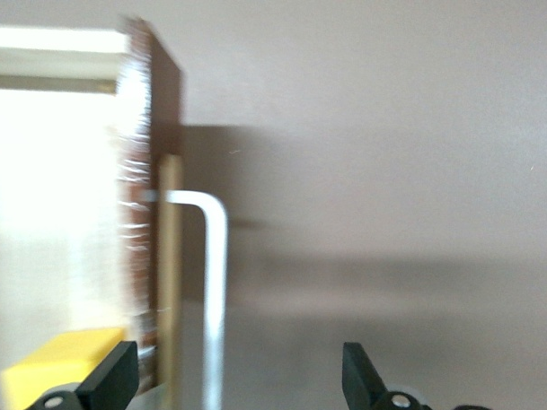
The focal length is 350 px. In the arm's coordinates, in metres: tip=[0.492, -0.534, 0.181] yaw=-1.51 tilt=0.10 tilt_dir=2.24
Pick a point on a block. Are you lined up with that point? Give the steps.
Block: at (63, 359)
Going straight down, the gripper lands at: (268, 253)
Offset right in the picture: about -0.111 m
Offset up in the picture: about -0.022 m
Picture right, in the arm's axes = (cos(yaw), sin(yaw)) = (cos(-1.51), sin(-1.51)) = (0.061, -0.998)
Picture up, in the arm's axes = (-sin(yaw), cos(yaw)) = (0.998, 0.061)
Move = offset right * picture right + offset up * picture up = -0.111 * (0.061, -0.998) + (-0.022) * (0.998, 0.061) = (-0.029, 0.109) m
Target = tip + move = (0.492, -0.534) + (-0.029, 0.109) = (0.463, -0.425) m
Length of the move = sqrt((-0.029)^2 + 0.109^2) = 0.113 m
Lined up (within 0.02 m)? 0.113 >= 0.02, so no
